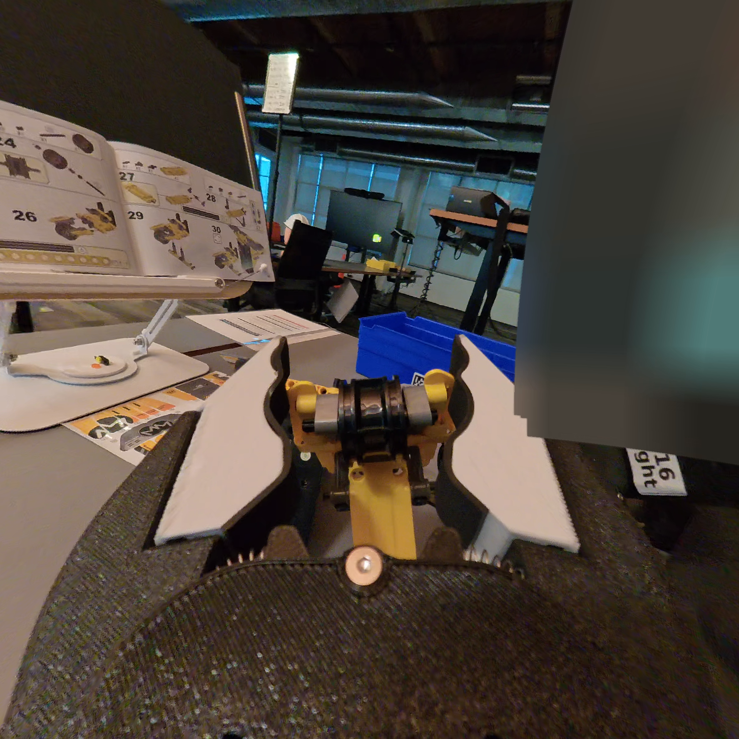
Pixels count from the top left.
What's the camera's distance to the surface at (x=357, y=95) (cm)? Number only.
433.7
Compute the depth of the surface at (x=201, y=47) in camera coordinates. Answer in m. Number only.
0.374
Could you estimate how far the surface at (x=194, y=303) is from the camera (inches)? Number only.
128.1
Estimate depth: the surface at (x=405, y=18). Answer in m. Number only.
3.160
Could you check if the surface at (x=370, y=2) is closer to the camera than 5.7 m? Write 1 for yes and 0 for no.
1
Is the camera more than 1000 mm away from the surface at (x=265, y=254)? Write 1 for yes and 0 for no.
0
